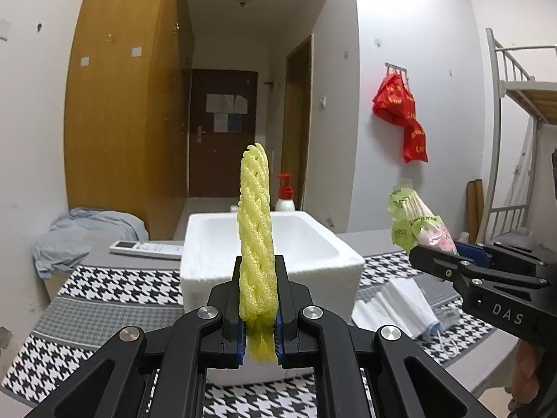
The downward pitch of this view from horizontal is 16 degrees.
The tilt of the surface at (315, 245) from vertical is 5 degrees.
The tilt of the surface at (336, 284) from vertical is 0 degrees.
